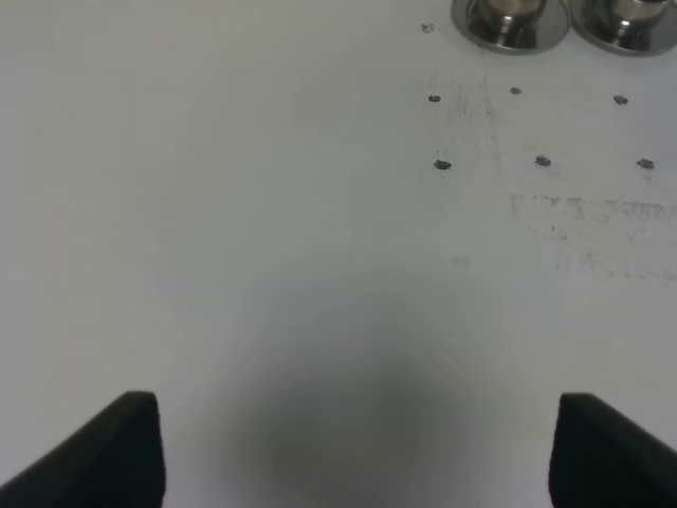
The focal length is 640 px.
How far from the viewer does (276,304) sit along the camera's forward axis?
1.198 ft

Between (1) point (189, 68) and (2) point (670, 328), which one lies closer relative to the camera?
(2) point (670, 328)

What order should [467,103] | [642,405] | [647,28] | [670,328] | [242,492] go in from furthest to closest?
[647,28]
[467,103]
[670,328]
[642,405]
[242,492]

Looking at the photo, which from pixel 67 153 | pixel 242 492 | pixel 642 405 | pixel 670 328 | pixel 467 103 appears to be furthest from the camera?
pixel 467 103

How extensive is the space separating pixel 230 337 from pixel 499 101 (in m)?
0.263

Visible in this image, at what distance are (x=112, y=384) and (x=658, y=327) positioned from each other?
297mm

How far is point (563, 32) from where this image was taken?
0.506m

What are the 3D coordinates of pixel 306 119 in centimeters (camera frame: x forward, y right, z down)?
(45.5, -2.2, -9.3)

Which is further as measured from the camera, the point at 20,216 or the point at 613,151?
the point at 613,151

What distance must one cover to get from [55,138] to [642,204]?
0.388 meters

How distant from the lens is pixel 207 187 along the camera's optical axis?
1.362 feet

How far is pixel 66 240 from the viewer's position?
1.275ft

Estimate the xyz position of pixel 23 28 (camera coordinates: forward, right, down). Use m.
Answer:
(0.508, -0.245, -0.173)

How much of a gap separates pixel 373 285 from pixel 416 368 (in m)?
0.057

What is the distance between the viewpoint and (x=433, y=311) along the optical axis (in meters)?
0.365

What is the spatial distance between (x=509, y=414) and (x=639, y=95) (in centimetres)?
27.9

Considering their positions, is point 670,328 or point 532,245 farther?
point 532,245

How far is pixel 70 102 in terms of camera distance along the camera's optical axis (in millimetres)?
460

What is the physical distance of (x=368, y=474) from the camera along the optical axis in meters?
0.311

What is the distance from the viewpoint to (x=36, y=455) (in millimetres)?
313

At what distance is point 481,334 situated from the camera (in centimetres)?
35.6

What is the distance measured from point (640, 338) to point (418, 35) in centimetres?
28.7

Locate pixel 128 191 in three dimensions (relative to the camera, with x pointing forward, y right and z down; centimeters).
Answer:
(41.2, -13.3, -3.8)
